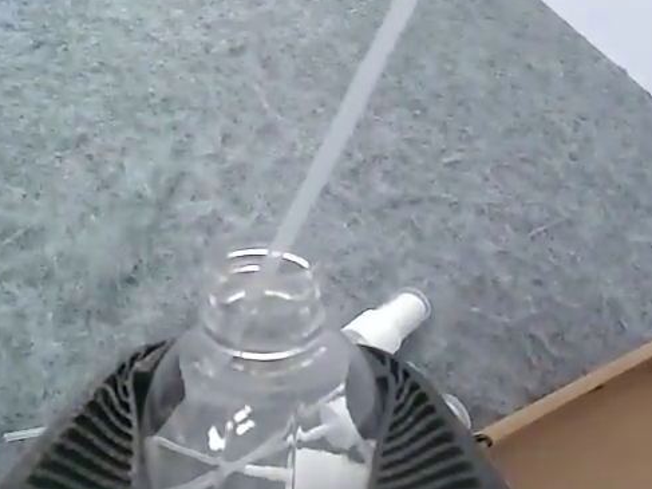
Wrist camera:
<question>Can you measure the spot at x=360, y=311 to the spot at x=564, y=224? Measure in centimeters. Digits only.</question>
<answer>15.8</answer>
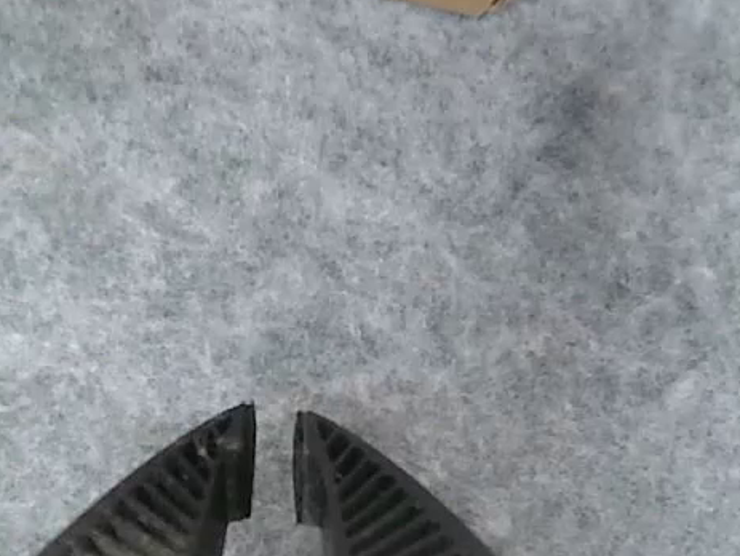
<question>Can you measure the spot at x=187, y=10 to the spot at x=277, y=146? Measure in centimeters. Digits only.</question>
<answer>3.4</answer>
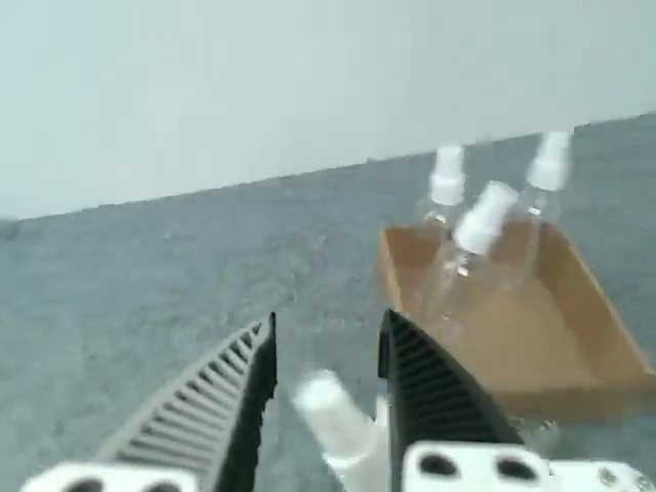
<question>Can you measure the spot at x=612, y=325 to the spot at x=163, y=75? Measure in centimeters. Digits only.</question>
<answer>45.9</answer>
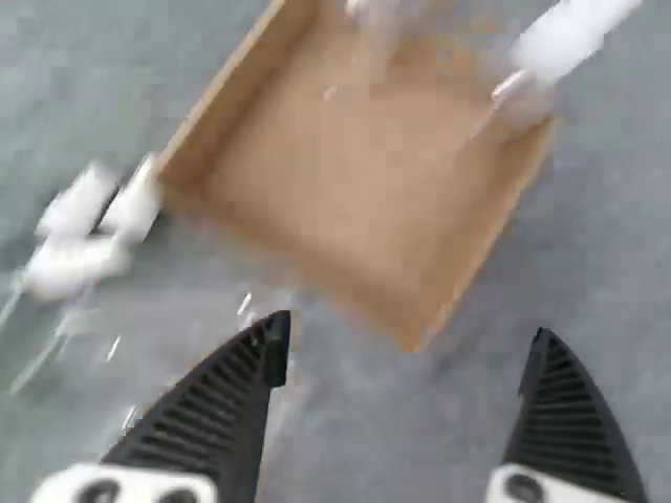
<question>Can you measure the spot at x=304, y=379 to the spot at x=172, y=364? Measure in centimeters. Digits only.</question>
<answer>7.7</answer>
